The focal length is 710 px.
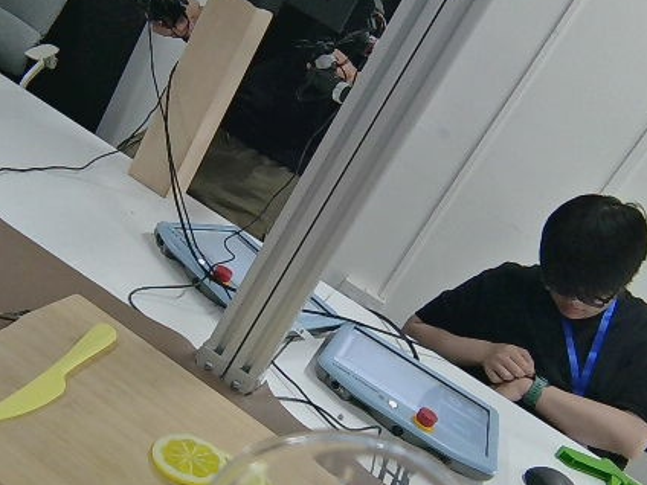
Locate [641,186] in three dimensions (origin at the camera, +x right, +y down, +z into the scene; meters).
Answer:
(1.029, -0.179, 2.385)

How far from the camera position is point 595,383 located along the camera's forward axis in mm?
1541

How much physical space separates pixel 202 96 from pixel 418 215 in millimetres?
1379

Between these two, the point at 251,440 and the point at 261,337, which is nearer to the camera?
the point at 251,440

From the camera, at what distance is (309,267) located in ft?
2.117

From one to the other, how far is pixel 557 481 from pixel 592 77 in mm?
1628

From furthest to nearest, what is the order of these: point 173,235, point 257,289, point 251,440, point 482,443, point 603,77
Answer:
point 603,77, point 173,235, point 482,443, point 257,289, point 251,440

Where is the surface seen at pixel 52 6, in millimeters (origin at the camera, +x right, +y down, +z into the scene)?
(-954, -832, 2451)

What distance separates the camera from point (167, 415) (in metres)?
0.575

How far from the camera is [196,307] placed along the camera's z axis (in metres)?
1.029

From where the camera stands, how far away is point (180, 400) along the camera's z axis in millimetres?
603

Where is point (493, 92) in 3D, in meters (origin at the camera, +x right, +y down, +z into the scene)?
(0.562, -0.499, 2.417)

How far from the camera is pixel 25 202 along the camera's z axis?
1.042 meters

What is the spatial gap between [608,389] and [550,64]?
1221 millimetres

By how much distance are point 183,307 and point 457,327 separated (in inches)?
33.62

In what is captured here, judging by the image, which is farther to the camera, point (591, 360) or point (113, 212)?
point (591, 360)

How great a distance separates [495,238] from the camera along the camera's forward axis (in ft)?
8.291

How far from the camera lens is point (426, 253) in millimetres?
2582

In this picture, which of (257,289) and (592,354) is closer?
(257,289)

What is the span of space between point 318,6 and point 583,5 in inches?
55.49

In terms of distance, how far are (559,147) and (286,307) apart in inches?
77.76

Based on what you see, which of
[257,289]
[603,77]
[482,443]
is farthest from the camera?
[603,77]

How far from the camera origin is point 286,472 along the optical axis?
228mm
